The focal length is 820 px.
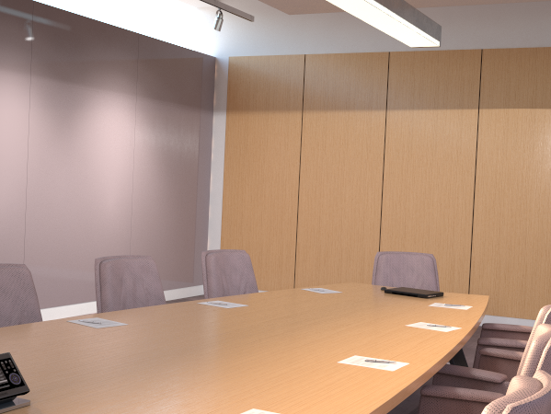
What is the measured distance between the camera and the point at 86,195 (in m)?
8.53

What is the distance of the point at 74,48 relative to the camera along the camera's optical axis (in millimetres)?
8276

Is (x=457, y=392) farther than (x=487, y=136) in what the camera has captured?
No

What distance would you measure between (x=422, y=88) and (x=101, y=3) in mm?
3668

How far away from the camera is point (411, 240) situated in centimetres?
923

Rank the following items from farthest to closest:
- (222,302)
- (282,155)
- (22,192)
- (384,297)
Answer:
(282,155), (22,192), (384,297), (222,302)

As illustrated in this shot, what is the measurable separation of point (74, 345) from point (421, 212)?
6449 millimetres

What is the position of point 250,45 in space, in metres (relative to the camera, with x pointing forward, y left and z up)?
(10.26, 0.31, 2.02)

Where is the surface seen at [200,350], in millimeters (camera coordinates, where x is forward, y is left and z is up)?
(3202, 289, -562)

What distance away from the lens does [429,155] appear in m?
9.13

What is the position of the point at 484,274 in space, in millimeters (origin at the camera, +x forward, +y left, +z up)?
(8825, -2292, -742)

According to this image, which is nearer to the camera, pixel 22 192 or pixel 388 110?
pixel 22 192

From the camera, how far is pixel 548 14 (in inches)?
335

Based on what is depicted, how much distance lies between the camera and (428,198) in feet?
30.0

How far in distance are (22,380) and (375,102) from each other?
7.53 meters

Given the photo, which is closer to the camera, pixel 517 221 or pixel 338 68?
pixel 517 221

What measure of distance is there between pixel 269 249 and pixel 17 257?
3.31 m

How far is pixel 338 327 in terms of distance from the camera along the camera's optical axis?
12.8ft

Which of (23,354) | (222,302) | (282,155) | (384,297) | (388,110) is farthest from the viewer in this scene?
(282,155)

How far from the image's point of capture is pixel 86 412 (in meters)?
2.29

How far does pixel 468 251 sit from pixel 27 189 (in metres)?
4.64

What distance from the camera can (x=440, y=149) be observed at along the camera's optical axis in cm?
907

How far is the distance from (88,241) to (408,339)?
18.3ft
